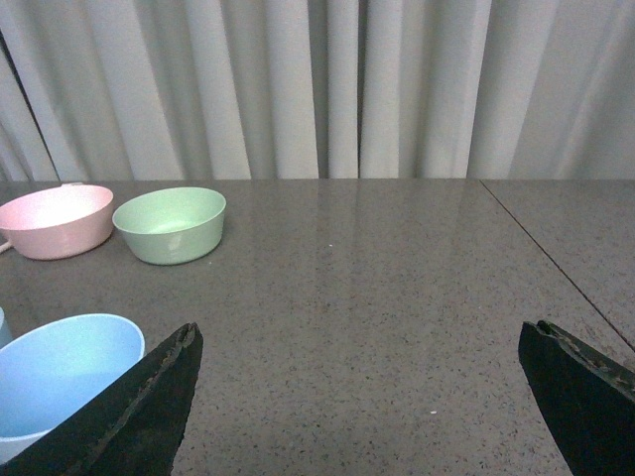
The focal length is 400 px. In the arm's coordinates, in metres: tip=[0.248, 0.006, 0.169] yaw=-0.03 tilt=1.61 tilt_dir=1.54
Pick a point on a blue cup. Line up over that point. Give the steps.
Blue cup: at (61, 371)
Where the gripper would land: below the image
Gap right in the image: about -0.158 m
Gap up in the image: about 0.084 m
Image right, in the arm's axes = (cos(yaw), sin(yaw)) = (cos(-0.03), sin(-0.03)) = (1.000, -0.030)
Image up, in the arm's axes = (-sin(yaw), cos(yaw)) = (0.030, 1.000)
Move = gap right * image right + gap up * image up = -0.158 * (1.000, -0.030) + 0.084 * (0.030, 1.000) = (-0.155, 0.089) m
New position = tip + move = (0.248, 0.006) + (-0.155, 0.089) = (0.093, 0.095) m
Distance to move = sqrt((-0.155)^2 + 0.089^2) = 0.179 m
Already lined up (within 0.02 m)? 0.179 >= 0.02, so no
